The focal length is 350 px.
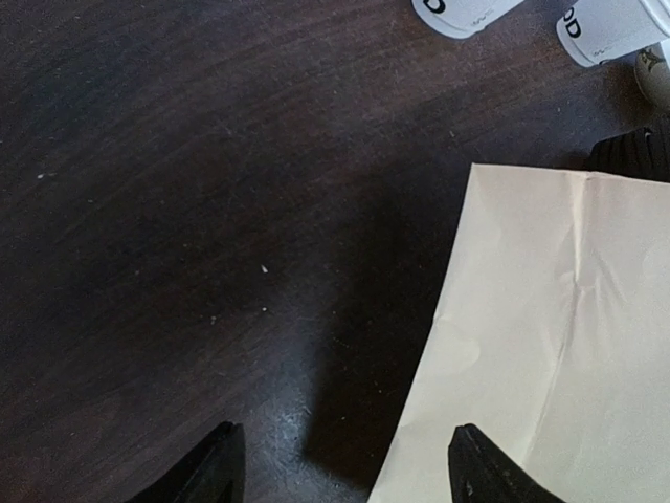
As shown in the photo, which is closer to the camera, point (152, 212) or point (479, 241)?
point (479, 241)

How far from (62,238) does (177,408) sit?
0.384ft

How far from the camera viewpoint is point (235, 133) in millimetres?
184

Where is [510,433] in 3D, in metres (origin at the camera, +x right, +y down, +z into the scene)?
(0.067, 0.069, 0.120)

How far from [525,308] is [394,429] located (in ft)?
0.40

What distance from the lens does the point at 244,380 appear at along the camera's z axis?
0.18m

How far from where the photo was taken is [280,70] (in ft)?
0.63

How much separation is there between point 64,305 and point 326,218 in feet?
0.53

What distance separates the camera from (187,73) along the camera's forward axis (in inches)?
6.97

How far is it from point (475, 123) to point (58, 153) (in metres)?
0.28

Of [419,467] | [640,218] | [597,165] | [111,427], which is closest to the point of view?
[640,218]

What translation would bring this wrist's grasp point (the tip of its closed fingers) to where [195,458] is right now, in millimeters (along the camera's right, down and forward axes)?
(-37, -6, -23)

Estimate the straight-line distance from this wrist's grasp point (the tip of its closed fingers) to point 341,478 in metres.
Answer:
0.13

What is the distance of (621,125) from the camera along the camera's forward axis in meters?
0.29

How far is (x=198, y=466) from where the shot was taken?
67 millimetres

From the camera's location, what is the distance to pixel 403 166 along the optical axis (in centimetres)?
21.0

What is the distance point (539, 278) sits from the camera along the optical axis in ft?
0.43

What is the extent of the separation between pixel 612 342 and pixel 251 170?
7.58 inches

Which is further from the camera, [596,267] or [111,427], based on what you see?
[111,427]

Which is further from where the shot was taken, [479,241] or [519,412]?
[479,241]

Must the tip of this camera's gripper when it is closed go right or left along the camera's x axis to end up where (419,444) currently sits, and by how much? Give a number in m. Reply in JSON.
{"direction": "right", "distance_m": 0.031}

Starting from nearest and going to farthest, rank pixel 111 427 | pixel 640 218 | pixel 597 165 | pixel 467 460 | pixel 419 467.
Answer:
1. pixel 467 460
2. pixel 640 218
3. pixel 419 467
4. pixel 111 427
5. pixel 597 165

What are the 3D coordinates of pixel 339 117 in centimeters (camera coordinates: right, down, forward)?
(-0.3, -8.7, 20.1)

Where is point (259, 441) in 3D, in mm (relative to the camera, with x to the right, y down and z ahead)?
(-49, 104, 182)

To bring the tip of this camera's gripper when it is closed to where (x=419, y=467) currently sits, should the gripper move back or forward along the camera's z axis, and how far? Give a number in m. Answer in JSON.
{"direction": "forward", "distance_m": 0.041}

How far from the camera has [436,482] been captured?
129 mm

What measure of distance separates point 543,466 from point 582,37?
0.36m
